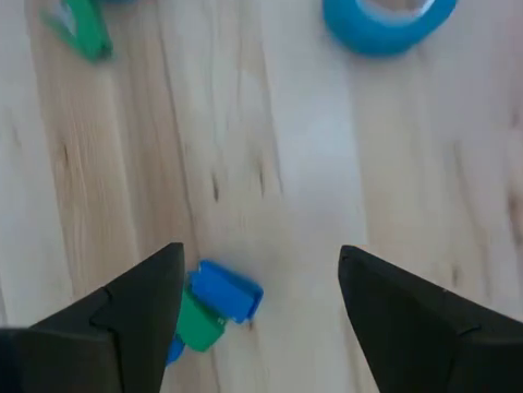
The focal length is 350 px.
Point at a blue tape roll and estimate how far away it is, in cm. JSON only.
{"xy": [379, 33], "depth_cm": 17.0}
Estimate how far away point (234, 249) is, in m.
0.203
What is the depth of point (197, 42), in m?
0.197
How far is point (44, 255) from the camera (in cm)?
20.9
